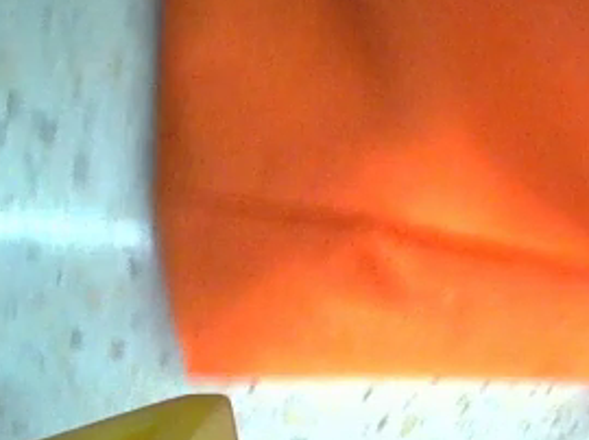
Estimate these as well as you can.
How far off is the surface at (424, 258) from whoever took this picture in inches? No need to be exact. It's roughly 6 inches from the lens.
distance camera the surface at (212, 131)
(in inches) No need to be exact. I'd estimate 6 inches.
How far apart, point to point, are the surface at (27, 131) and the surface at (496, 179) in inches? No need to be exact. The distance is about 3 inches.
Quick one: depth of the surface at (496, 179) in inches? No need to be exact. It's roughly 6 inches from the lens.
Camera distance of the surface at (437, 101) in inches? No need to be exact. Roughly 6 inches from the viewpoint.
Calculate the distance from the surface at (424, 258) to the surface at (437, 101). (in inches) No need to be exact. approx 1 inch
How far into the scene is the surface at (79, 72), counting from the camera in inches? No need to be exact. 6 inches, roughly.
Tell me the distance between the camera and the surface at (245, 269). (in inches) No need to be exact. Roughly 6 inches.
